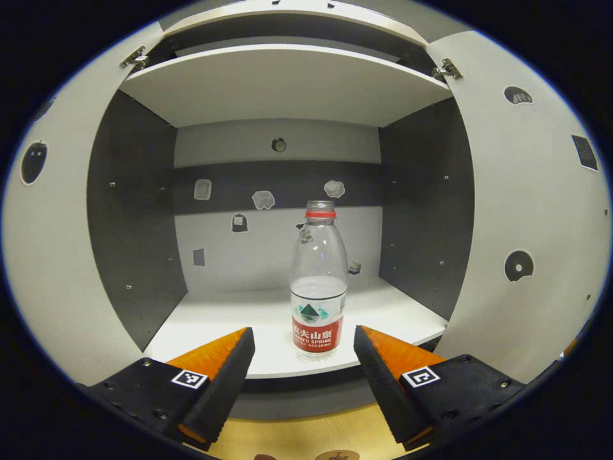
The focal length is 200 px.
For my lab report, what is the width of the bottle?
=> 0.058 m.
